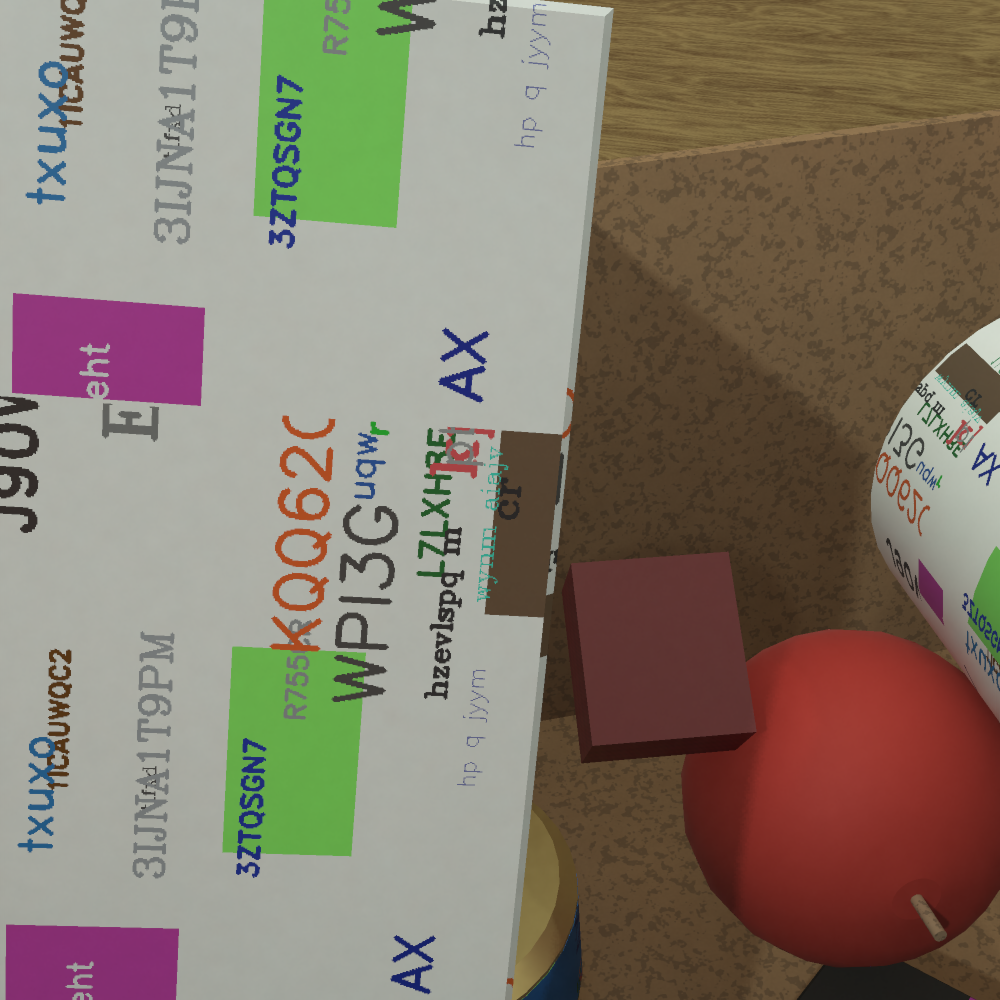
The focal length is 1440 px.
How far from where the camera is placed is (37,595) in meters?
0.124

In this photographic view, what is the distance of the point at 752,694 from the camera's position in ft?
0.963

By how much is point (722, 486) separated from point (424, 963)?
272 mm

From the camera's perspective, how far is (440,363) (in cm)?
12.3

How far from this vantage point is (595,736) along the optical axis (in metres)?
0.269

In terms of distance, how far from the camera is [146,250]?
0.388ft

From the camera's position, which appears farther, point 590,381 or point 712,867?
point 590,381

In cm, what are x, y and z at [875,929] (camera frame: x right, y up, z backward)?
(7.4, -8.4, -28.1)

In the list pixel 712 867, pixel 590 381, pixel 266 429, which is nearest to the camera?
pixel 266 429

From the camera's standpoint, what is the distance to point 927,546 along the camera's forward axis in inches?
11.34

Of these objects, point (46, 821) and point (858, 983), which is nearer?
point (46, 821)

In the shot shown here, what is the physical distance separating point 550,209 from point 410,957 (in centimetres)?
7.1

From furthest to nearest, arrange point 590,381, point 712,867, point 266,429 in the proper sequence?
point 590,381 → point 712,867 → point 266,429

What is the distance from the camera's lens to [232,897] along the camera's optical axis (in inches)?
5.24

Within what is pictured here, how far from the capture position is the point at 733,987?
34.1 cm

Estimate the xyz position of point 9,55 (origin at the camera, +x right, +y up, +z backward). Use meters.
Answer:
(-0.039, 0.035, -0.114)

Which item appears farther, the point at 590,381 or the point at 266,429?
the point at 590,381

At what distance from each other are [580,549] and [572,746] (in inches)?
2.40

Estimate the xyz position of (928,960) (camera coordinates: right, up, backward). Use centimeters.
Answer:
(10.3, -11.0, -34.4)

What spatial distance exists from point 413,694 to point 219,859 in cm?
2.4

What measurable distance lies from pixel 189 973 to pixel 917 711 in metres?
0.183

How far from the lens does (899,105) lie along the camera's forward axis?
278.0 centimetres

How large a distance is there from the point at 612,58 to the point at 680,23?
0.176 m
